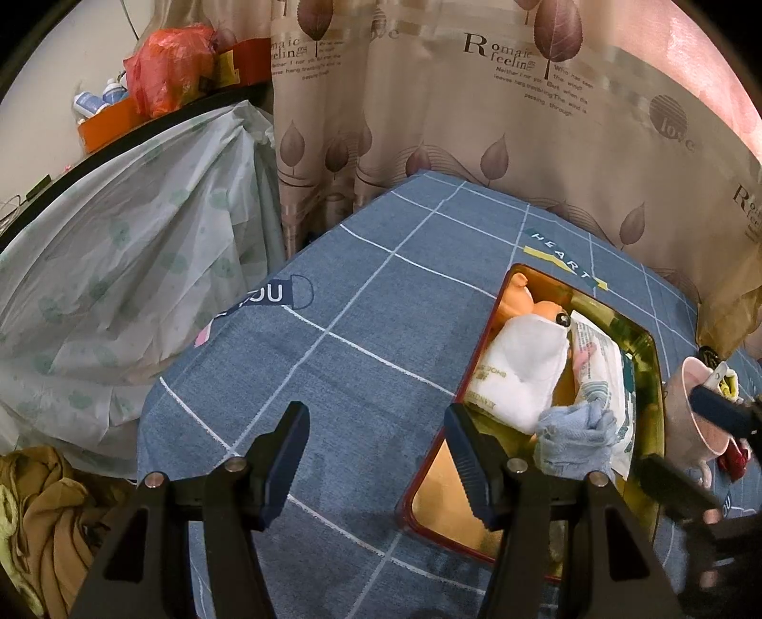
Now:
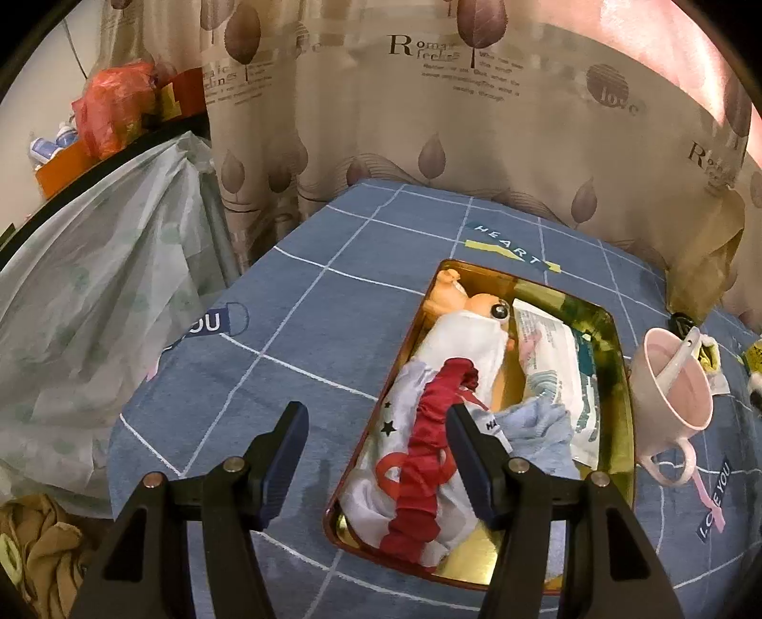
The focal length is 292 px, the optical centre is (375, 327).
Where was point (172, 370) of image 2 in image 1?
[227, 337]
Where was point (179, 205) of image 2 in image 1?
[231, 171]
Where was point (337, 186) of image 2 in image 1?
[396, 173]
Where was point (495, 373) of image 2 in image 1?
[558, 376]
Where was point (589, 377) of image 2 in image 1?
[630, 394]
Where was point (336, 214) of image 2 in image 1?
[402, 202]
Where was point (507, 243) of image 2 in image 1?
[561, 255]
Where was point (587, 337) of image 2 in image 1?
[629, 356]
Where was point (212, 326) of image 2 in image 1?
[274, 297]
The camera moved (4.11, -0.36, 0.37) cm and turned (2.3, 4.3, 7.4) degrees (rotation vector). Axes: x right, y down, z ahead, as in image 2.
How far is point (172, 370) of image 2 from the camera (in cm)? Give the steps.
Match in image 1: (227, 337)
Lens distortion: too large to triangulate
Depth by eye ≈ 21.4 cm
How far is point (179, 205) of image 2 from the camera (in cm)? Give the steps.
Match in image 1: (231, 171)
Lens distortion: too large to triangulate
Depth by eye ≈ 49.1 cm
